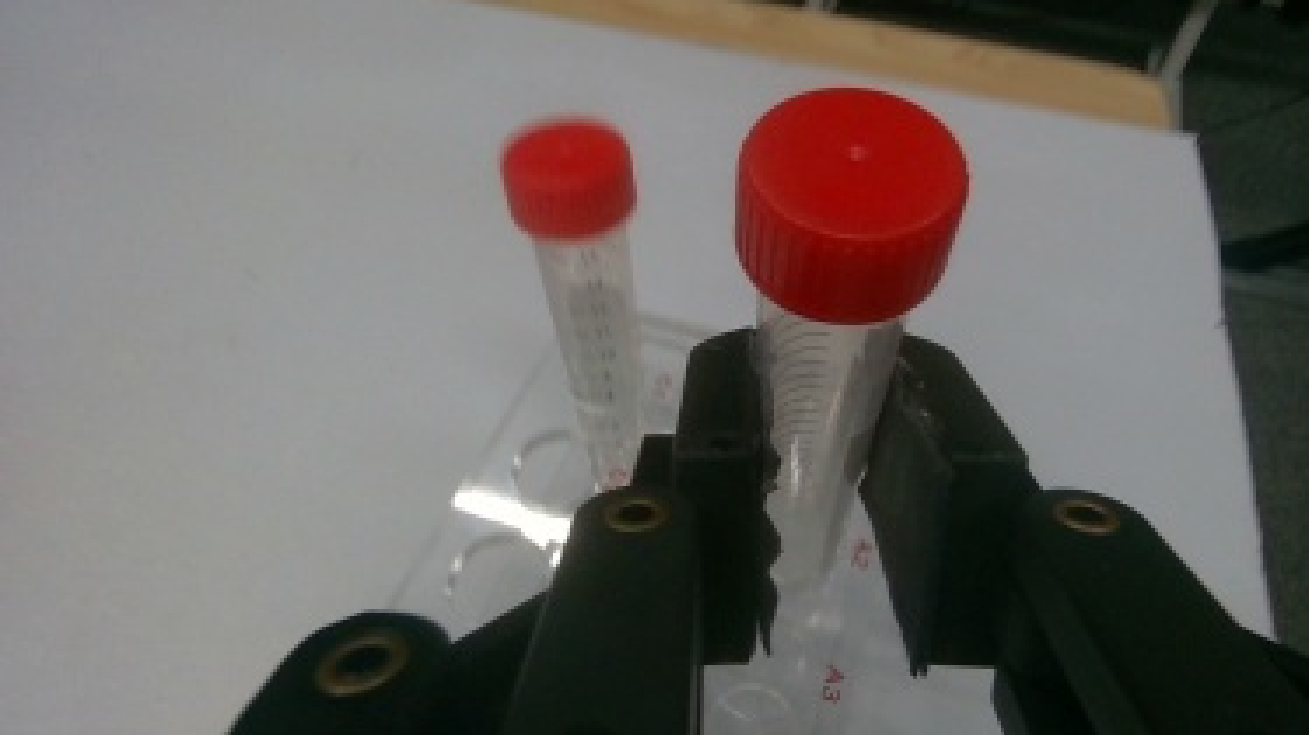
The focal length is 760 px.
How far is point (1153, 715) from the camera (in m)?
0.049
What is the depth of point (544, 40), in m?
0.392
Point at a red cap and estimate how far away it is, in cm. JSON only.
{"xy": [852, 169], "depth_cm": 5.4}
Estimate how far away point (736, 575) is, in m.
0.080
